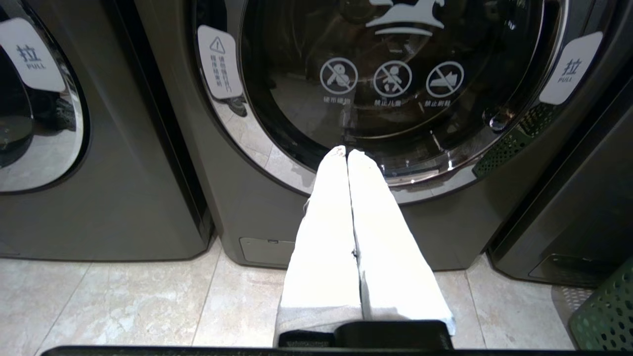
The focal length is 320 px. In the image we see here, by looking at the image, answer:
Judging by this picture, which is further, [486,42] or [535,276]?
[535,276]

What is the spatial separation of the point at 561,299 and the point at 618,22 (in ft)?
2.23

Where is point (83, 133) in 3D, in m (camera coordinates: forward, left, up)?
(0.532, 0.380, 0.075)

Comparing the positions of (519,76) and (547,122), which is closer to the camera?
(519,76)

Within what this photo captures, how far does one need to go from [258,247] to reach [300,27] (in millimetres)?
517

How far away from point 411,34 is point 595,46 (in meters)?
0.23

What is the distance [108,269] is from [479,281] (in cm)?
95.8

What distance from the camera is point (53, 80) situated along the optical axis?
1.522ft

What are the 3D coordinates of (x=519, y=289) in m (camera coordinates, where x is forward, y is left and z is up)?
(0.816, -0.514, -0.279)

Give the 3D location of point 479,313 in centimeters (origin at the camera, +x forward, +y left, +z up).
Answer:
(77.3, -39.2, -32.2)

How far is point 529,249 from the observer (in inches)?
29.17

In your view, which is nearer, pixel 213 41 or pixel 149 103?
pixel 213 41

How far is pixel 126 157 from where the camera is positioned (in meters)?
0.58

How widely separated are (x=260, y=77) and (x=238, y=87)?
0.04 meters

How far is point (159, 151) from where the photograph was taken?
595 mm

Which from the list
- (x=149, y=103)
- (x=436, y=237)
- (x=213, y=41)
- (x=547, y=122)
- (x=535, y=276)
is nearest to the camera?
(x=213, y=41)

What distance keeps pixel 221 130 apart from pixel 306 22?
0.21 metres

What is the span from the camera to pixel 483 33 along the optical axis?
0.41 metres

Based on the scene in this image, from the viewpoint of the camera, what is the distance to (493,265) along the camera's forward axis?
845 millimetres

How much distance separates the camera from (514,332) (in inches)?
29.25

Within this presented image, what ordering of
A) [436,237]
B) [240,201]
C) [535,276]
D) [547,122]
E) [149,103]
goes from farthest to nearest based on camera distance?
[535,276] > [436,237] > [240,201] > [149,103] > [547,122]

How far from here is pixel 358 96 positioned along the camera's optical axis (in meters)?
0.47

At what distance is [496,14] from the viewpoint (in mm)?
388
